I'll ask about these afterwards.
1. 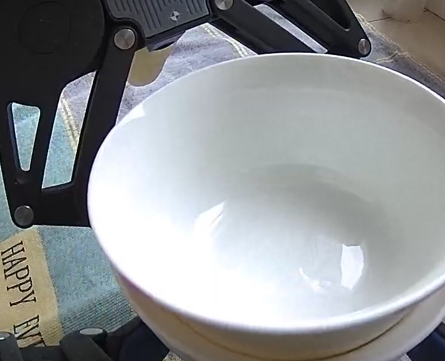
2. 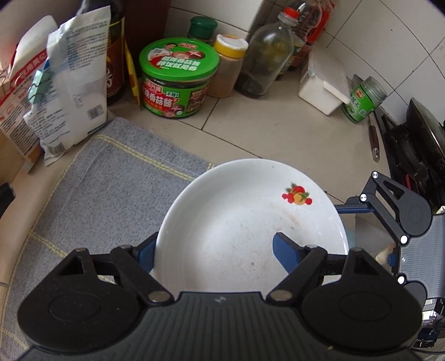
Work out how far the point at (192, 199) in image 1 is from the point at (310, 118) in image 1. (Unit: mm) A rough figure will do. Roughly 48 millimeters.
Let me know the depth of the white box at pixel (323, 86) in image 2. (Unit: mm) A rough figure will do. 341 millimeters, roughly.
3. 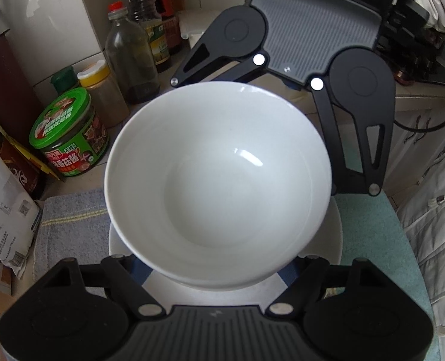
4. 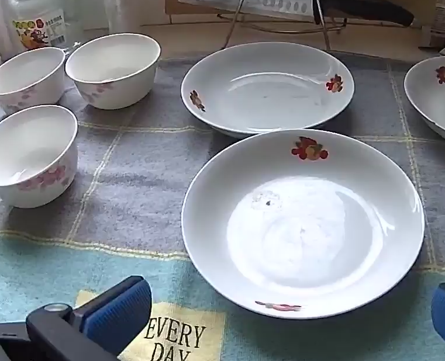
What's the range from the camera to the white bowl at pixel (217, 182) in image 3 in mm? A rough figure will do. I'd say 140 millimeters.
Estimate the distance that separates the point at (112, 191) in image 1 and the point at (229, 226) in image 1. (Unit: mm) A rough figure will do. Just about 45 millimeters.
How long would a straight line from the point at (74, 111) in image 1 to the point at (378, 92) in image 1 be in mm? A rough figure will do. Somewhere around 261 millimeters.
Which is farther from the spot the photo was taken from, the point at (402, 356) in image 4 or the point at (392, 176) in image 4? The point at (392, 176) in image 4, by depth.
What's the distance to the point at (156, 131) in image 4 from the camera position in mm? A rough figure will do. Roughly 457 millimeters.
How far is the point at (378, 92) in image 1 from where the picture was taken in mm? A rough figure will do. 125 millimeters, roughly.
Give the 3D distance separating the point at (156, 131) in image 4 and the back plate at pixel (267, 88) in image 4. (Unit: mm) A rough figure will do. About 135 millimeters.
